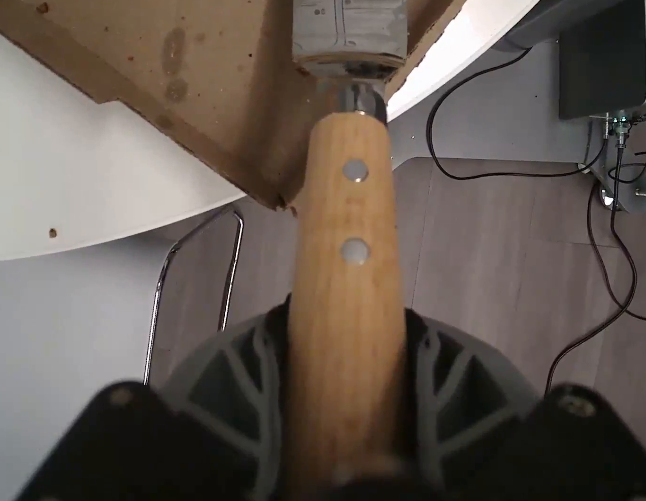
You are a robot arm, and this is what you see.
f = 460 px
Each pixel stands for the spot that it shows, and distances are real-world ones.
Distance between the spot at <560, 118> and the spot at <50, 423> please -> 99.8 centimeters
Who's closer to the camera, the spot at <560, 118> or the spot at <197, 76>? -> The spot at <197, 76>
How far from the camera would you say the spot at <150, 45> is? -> 20.1 centimeters
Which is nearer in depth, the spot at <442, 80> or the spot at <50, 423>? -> The spot at <442, 80>
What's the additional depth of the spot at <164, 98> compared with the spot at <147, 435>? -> 13.1 centimeters
